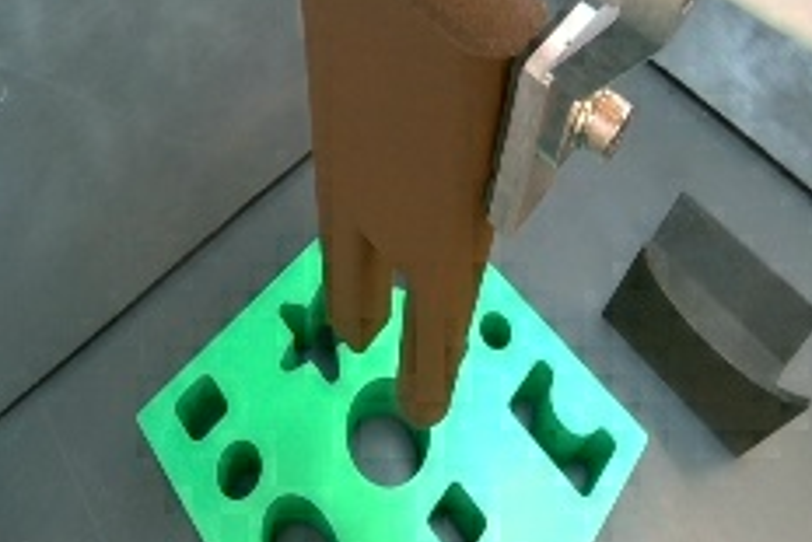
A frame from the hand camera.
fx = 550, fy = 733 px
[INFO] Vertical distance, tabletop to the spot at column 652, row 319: 3 cm
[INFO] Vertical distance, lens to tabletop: 39 cm
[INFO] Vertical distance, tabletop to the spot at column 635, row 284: 4 cm
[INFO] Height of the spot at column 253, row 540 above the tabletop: 5 cm
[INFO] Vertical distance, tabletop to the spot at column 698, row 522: 0 cm
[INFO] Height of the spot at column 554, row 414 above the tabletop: 5 cm
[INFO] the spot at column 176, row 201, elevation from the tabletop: 3 cm
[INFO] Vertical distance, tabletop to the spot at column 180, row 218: 2 cm
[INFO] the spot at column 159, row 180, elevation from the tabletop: 4 cm
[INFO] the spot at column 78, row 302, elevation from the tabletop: 2 cm
